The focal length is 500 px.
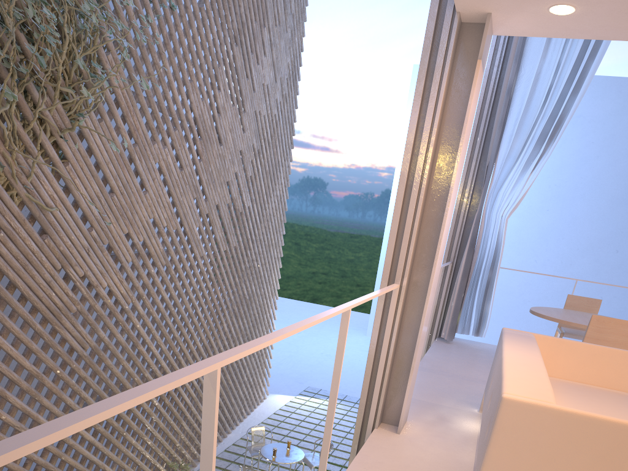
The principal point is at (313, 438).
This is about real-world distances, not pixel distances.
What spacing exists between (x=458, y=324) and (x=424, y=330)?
1.77 meters

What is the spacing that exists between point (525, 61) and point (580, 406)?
91.7 inches

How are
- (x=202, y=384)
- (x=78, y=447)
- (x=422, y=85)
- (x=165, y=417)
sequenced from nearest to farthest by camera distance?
(x=422, y=85)
(x=78, y=447)
(x=165, y=417)
(x=202, y=384)

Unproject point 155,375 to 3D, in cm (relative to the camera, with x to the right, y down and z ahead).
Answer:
(-108, -43, 343)

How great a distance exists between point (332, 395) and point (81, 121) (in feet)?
6.00

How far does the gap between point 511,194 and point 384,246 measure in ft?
21.5

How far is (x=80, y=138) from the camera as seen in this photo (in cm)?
223

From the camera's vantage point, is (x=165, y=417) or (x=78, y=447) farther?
(x=165, y=417)

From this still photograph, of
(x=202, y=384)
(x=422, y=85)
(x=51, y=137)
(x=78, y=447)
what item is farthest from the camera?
(x=202, y=384)

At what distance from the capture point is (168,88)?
280 cm

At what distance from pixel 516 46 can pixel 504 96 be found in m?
0.21

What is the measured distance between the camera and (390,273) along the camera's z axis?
1.58 metres

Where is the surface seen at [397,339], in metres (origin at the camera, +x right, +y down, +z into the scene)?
(0.28, -0.33, 1.67)

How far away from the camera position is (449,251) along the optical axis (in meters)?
3.20

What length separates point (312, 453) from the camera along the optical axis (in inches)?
168

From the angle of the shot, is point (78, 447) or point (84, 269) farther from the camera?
point (78, 447)

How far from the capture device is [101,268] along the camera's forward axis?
2.46 m

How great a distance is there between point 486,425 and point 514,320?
841cm

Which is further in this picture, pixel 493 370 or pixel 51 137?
pixel 51 137

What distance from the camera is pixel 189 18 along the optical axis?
109 inches

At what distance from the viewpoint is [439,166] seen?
1.48 meters

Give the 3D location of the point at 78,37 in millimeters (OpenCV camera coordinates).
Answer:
(-950, -1620, 2037)

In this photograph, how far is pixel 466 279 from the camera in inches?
122
